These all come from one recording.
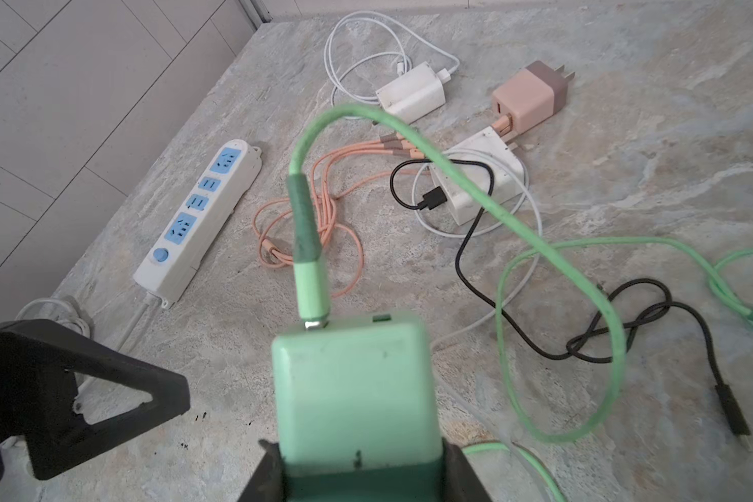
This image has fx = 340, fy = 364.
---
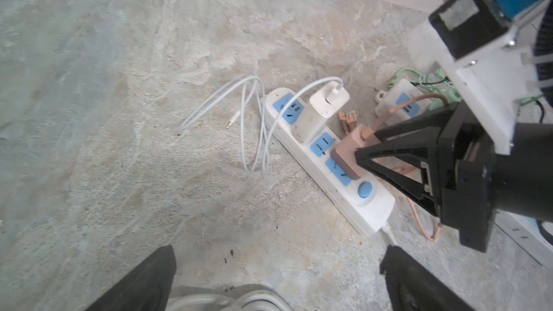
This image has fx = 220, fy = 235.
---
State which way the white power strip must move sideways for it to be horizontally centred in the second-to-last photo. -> Right.
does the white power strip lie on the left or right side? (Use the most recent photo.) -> Right.
